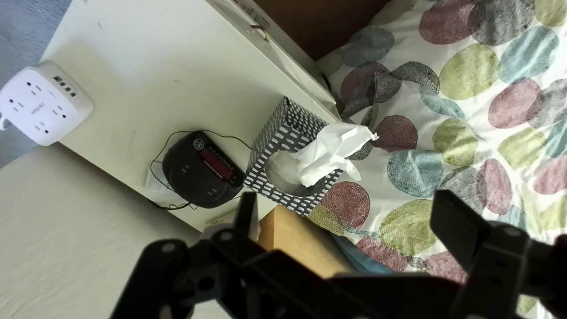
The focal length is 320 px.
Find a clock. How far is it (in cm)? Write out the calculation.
Location: (199, 173)
Endpoints: (172, 145), (228, 201)
Size in the image = √((228 − 172)² + (201 − 145)²) = 79 px
True size ≈ 13.6 cm
Depth = focal length × true size ÷ size in the image = 320 × 13.6 ÷ 79 = 55.1 cm
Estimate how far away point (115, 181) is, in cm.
64.4
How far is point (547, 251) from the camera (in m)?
0.112
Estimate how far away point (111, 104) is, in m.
0.542
